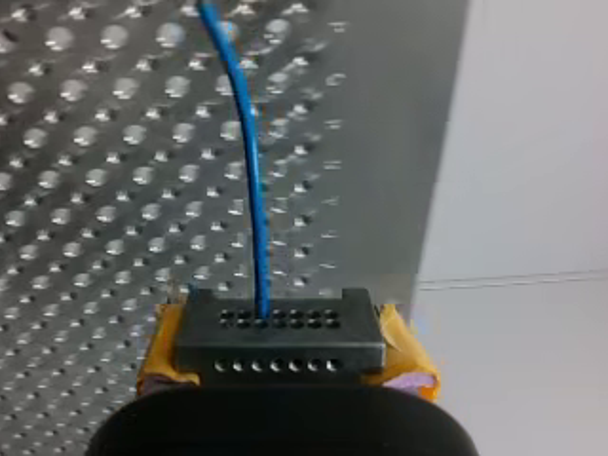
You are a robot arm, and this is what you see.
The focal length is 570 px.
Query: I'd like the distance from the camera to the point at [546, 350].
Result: The depth is 72.8 cm.
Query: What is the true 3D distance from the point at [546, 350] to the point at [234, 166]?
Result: It comes to 60.8 cm.
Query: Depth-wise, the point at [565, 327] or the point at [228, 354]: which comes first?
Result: I'd say the point at [228, 354].
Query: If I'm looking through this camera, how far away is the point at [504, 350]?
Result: Close to 73.0 cm.
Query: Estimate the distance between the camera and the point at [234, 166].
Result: About 25.0 cm from the camera.
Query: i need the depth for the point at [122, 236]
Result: Roughly 26.5 cm.
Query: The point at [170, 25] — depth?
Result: Depth: 20.9 cm.
